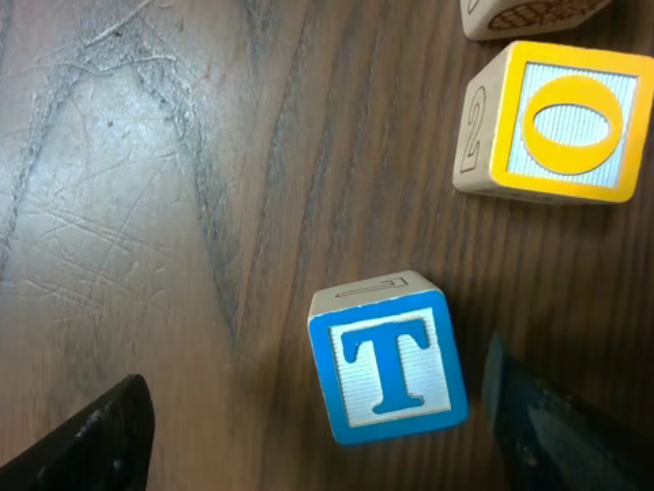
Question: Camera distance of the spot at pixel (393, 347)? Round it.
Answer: Close to 4 inches.

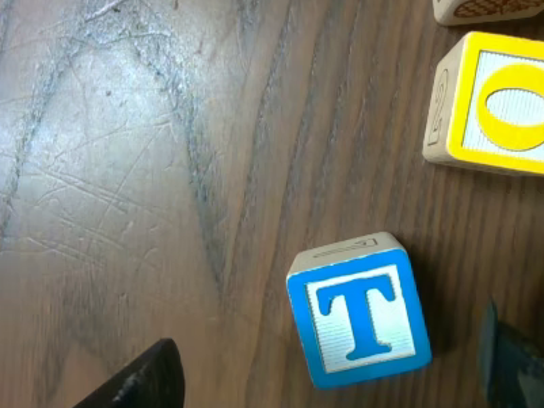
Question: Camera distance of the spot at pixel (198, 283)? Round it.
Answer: Close to 6 inches.

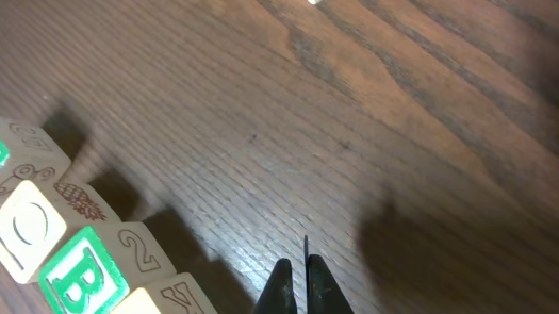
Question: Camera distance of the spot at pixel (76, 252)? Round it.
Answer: Close to 5 inches.

